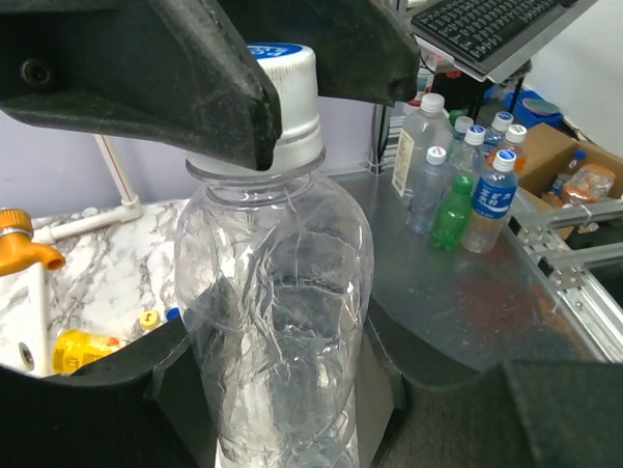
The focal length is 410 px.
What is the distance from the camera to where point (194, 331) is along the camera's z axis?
93 millimetres

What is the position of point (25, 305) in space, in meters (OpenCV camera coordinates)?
(-0.504, 0.126, 0.703)

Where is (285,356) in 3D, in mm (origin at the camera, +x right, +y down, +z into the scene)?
(-6, 28, 93)

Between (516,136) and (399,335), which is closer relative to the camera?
(399,335)

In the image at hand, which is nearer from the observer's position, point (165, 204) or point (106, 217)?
point (106, 217)

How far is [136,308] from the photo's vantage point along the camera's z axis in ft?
2.300

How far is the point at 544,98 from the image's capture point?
253.2cm

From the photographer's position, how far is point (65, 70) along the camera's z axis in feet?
0.286

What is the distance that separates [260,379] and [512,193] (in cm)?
69.2

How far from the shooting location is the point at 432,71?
1.023 meters

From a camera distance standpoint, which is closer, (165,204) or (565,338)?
(565,338)

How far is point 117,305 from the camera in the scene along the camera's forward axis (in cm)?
70.4

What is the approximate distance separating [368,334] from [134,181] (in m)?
0.910

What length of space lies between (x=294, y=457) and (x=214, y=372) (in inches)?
1.36

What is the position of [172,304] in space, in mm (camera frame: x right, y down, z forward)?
(-243, 124, 706)

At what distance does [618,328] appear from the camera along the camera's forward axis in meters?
0.678

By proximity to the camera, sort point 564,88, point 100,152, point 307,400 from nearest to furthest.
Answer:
point 307,400 → point 100,152 → point 564,88

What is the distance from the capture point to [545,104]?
8.063 ft

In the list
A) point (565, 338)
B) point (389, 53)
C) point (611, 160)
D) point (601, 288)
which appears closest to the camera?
point (389, 53)

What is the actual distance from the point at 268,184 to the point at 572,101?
2.834 meters

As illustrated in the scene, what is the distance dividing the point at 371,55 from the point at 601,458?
7.4 cm

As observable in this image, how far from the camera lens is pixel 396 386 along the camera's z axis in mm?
65

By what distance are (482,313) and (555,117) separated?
2184 millimetres
